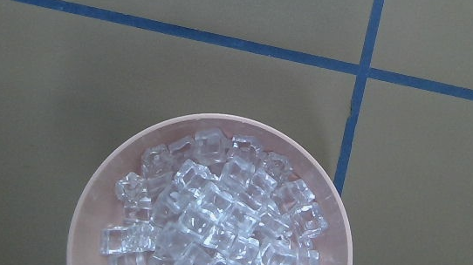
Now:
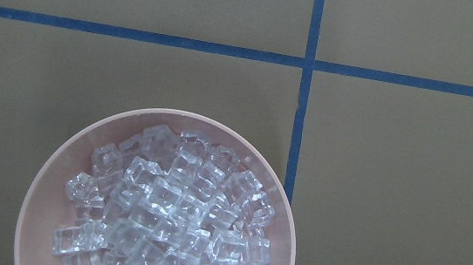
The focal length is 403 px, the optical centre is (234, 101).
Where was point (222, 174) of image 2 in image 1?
[274, 182]
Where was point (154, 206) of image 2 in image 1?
[204, 211]
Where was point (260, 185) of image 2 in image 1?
[312, 195]
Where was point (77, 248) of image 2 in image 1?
[124, 249]
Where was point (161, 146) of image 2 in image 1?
[214, 150]
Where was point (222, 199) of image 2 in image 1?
[273, 207]
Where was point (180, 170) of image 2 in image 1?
[232, 176]
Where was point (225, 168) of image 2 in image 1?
[277, 176]
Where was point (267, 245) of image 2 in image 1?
[316, 257]
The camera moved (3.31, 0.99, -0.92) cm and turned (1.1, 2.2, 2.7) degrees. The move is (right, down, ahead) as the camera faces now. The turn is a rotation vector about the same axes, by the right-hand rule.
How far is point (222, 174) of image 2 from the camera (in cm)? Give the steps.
In image 1: (274, 182)
Lens distortion: small
Without the rotation = (274, 182) rotated by (-1.1, -2.2, -2.7) degrees = (263, 188)
Shift in x = 263 - 222 = 41 px
Pixels from centre = 263 - 234 = 29 px
Depth = (focal length * move right - pixels from centre * move ahead) / shift = (403 * 3.31 - 29 * (-0.92)) / 41 = (1333.93 - (-26.68)) / 41 = 1360.61 / 41 = 33.2 cm
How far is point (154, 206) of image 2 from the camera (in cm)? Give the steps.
In image 1: (204, 211)
Lens distortion: small
Without the rotation = (204, 211) rotated by (-1.1, -2.2, -2.7) degrees = (194, 221)
Shift in x = 194 - 154 = 40 px
Pixels from centre = 194 - 234 = -40 px
Depth = (focal length * move right - pixels from centre * move ahead) / shift = (403 * 3.31 - (-40) * (-0.92)) / 40 = (1333.93 - 36.8) / 40 = 1297.13 / 40 = 32.4 cm
